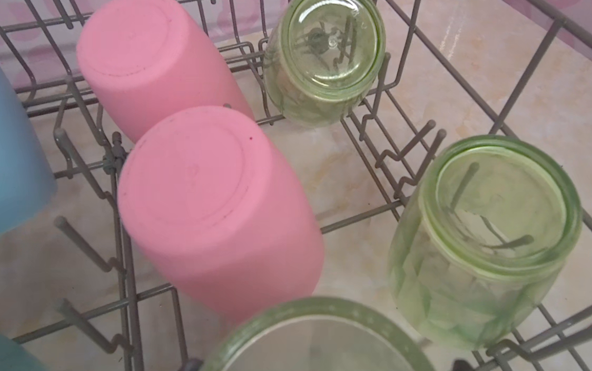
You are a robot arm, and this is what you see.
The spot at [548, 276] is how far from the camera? 0.130 m.
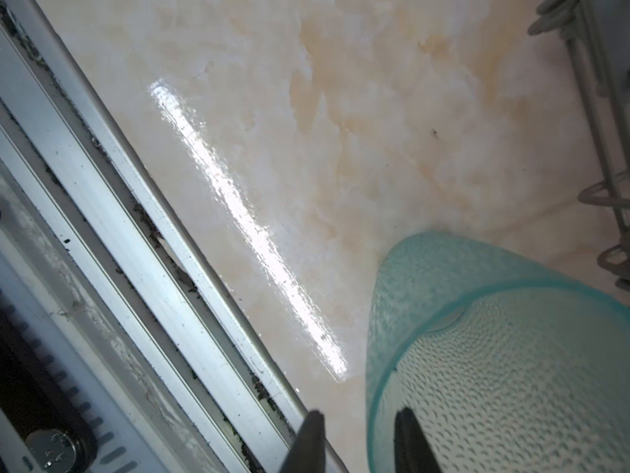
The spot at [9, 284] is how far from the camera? 0.216 m.
